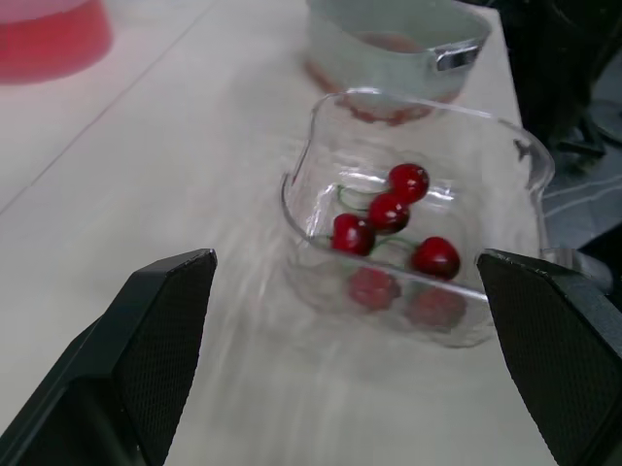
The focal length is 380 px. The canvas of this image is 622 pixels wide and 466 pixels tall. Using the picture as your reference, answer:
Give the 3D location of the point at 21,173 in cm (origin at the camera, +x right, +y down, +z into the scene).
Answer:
(-22.3, -4.5, 29.1)

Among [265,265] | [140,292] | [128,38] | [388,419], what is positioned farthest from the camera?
[128,38]

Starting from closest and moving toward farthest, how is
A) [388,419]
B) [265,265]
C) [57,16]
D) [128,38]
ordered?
[388,419] → [265,265] → [57,16] → [128,38]

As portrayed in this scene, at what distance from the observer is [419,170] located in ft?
0.962

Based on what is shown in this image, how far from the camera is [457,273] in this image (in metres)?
0.244

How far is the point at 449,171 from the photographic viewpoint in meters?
0.334

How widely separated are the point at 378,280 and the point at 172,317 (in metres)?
0.174

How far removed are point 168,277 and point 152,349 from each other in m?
0.015

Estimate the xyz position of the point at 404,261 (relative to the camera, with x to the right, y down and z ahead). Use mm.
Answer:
(64, 21, 268)

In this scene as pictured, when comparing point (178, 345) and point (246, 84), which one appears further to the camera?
point (246, 84)

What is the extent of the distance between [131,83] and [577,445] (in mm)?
431

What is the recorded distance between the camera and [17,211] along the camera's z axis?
0.875ft

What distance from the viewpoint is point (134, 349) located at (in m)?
0.060

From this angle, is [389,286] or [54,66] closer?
[389,286]

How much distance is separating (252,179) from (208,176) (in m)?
0.035

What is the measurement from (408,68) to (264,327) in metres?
0.244

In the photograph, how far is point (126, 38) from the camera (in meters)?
0.435

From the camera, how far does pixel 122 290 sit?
70 mm

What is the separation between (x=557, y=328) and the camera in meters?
0.070

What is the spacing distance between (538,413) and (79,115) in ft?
1.302

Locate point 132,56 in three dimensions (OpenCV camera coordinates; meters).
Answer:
(-0.196, -0.190, 0.413)

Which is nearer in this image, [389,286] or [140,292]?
[140,292]

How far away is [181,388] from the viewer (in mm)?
76
